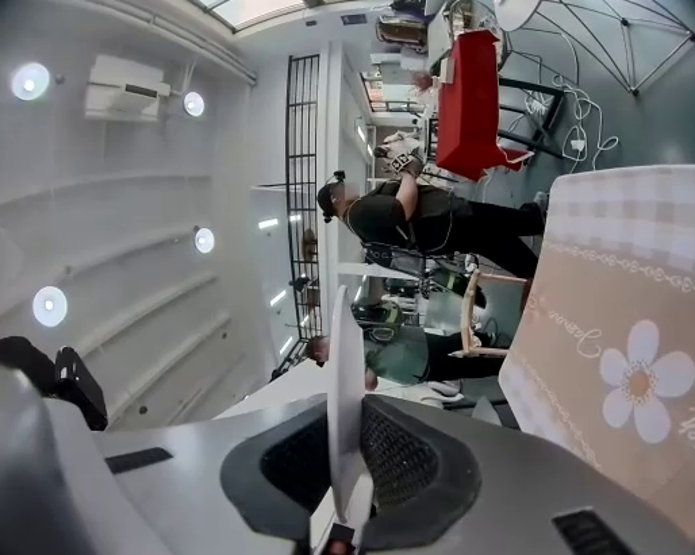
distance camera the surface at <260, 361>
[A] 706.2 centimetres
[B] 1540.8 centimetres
[A]
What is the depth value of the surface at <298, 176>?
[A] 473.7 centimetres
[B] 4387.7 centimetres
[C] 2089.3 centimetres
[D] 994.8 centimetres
[A]
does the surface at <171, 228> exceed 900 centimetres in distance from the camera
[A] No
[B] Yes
[A]
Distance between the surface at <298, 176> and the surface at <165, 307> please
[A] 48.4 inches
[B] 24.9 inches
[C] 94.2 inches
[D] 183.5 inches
[D]
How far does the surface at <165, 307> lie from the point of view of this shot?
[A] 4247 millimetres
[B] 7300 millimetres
[A]
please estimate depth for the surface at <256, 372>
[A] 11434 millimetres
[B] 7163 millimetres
[B]
